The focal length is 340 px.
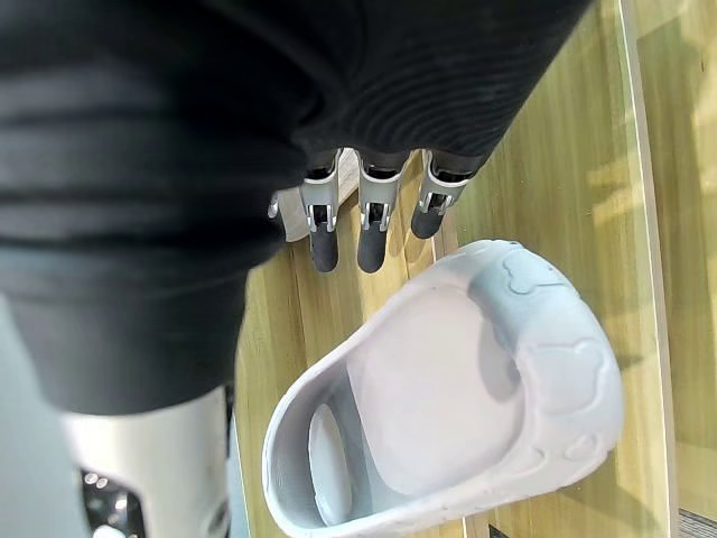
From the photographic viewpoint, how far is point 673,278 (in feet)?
1.112

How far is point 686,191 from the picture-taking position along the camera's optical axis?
323 mm

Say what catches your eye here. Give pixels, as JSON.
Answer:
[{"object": "grey slipper", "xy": [448, 415]}, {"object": "shelf", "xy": [627, 168]}]

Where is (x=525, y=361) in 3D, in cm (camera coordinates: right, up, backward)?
(6.0, -2.6, -11.5)

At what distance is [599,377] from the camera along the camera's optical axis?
110 mm

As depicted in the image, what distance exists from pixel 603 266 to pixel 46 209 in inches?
11.73

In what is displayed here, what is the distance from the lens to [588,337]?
0.112 m

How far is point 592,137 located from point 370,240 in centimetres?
19.9

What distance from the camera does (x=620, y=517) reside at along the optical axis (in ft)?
0.846

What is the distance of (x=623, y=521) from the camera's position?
0.256 meters

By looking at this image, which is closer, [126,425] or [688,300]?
[126,425]

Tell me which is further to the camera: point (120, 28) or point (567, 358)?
point (567, 358)

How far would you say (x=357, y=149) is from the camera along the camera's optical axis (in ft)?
0.252

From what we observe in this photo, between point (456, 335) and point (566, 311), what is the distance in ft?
0.158

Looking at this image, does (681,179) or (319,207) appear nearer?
(319,207)

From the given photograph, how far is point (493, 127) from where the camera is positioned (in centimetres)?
7.7

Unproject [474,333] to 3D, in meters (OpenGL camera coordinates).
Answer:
(0.055, -0.022, -0.148)

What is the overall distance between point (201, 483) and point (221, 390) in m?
0.018
